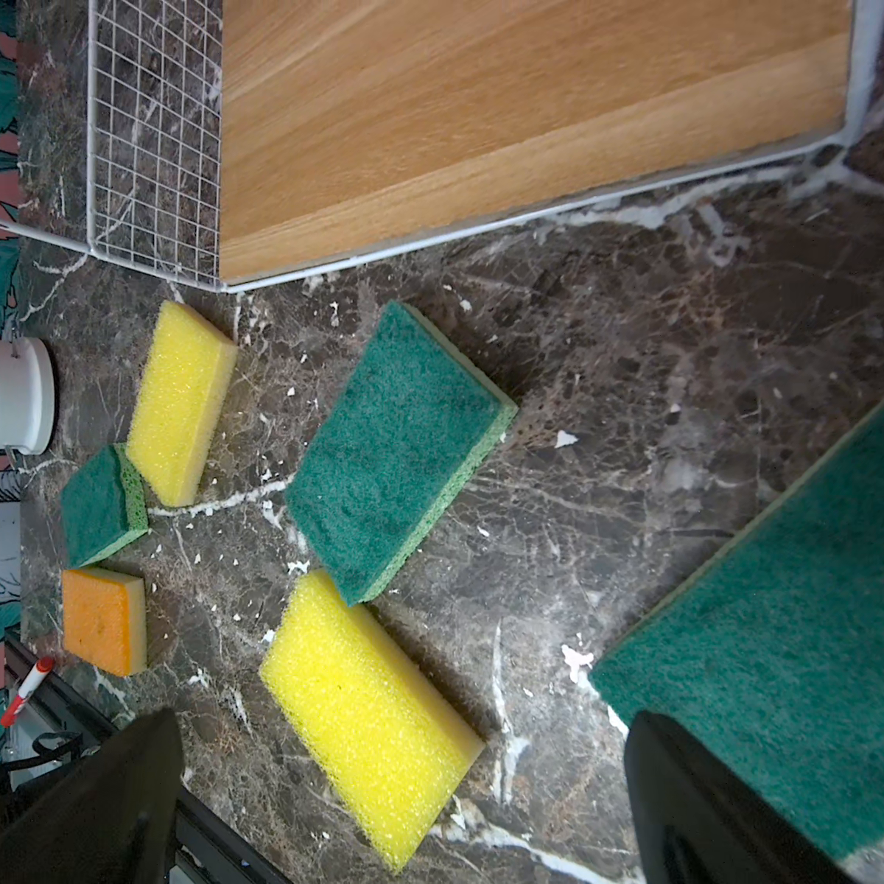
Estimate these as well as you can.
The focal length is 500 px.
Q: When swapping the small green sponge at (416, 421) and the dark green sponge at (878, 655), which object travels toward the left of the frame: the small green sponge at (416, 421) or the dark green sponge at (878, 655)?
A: The dark green sponge.
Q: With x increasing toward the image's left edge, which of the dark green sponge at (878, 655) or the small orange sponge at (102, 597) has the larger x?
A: The small orange sponge.
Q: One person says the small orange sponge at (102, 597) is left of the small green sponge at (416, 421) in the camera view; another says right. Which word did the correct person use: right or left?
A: Left.
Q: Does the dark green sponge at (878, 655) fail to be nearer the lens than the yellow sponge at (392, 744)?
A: No.
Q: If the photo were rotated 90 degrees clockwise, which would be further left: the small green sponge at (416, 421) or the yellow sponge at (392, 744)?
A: The yellow sponge.
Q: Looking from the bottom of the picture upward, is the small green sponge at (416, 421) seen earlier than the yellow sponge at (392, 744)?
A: No.
